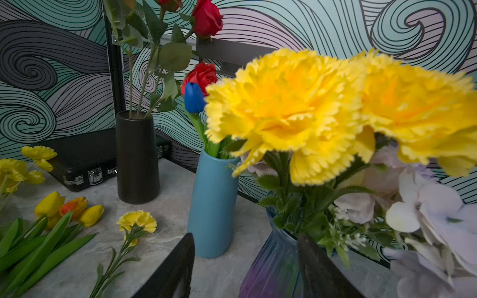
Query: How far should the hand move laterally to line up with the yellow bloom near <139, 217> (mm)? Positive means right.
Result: -217
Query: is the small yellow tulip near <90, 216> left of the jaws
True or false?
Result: true
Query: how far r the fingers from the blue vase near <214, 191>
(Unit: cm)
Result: 21.1
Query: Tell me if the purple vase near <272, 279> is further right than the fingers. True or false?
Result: true
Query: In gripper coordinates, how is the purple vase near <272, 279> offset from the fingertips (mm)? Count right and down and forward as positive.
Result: (37, 154, 61)
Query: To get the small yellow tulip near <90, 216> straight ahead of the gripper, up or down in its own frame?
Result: down
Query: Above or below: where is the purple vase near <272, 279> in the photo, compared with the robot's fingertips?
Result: below
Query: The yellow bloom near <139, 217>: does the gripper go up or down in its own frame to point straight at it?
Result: down
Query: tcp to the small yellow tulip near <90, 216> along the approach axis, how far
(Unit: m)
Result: 0.190
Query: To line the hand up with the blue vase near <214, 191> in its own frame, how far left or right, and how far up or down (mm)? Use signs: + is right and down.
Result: (-52, 112)
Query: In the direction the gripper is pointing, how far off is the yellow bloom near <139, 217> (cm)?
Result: 18.6
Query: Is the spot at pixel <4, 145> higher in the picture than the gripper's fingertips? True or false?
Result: true
